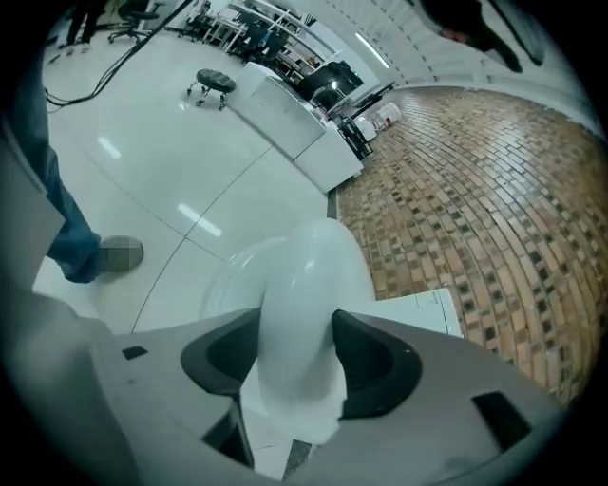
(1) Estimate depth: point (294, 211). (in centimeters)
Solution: 103.0 cm or so.
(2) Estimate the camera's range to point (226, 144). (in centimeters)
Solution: Maybe 77.7 cm.
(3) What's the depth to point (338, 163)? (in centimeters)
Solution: Point (338, 163) sits about 125.6 cm away.
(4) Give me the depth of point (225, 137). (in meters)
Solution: Point (225, 137) sits about 0.789 m away.
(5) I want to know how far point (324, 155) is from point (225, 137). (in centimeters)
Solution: Around 85.6 cm.
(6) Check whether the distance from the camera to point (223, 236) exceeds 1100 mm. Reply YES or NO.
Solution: NO
